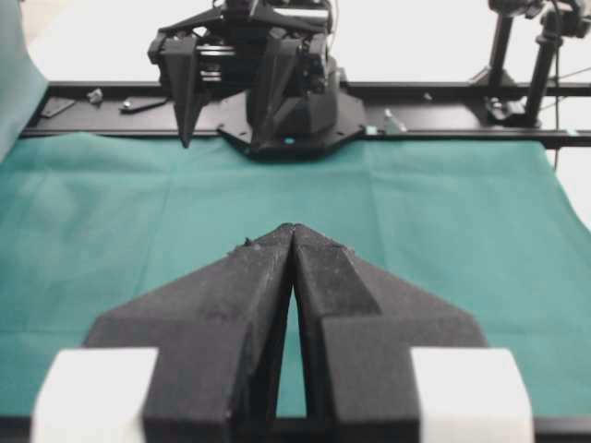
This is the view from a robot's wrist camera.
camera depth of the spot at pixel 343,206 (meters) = 0.625
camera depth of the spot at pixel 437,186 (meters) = 0.655
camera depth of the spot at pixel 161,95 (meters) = 0.831
